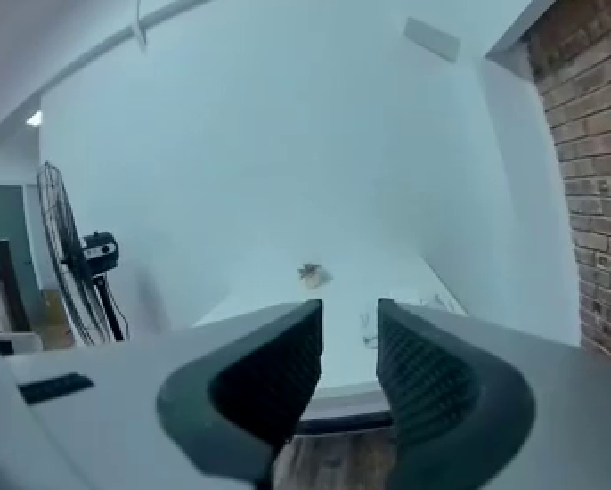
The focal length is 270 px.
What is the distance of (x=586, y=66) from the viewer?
1.128 feet

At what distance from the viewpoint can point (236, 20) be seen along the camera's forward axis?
2.996 ft

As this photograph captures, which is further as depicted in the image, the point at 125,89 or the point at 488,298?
the point at 125,89

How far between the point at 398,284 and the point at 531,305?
476 millimetres

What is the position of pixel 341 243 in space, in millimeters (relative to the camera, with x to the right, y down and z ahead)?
(128, -4, 991)

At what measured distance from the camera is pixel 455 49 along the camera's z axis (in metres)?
0.673

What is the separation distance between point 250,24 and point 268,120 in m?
0.463

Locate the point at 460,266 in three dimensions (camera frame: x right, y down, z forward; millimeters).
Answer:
(559, 102, 909)

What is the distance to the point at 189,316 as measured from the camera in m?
1.200

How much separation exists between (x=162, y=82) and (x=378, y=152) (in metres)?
1.021

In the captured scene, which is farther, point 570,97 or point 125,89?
point 125,89

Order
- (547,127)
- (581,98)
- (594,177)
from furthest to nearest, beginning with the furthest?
(547,127) > (594,177) > (581,98)

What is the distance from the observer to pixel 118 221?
1.213 metres

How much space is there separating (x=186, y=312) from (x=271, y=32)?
124.6cm

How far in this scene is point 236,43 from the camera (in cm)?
93.4

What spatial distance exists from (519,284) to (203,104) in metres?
1.384

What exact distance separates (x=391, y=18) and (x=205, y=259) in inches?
48.76

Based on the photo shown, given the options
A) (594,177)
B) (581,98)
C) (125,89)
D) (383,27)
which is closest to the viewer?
(581,98)

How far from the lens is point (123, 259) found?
1239 millimetres

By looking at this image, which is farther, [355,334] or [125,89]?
[125,89]

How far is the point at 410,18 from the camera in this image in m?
0.645

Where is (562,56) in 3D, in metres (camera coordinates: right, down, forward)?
(0.696, -0.474, 0.406)

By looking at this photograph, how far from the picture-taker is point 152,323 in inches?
49.72
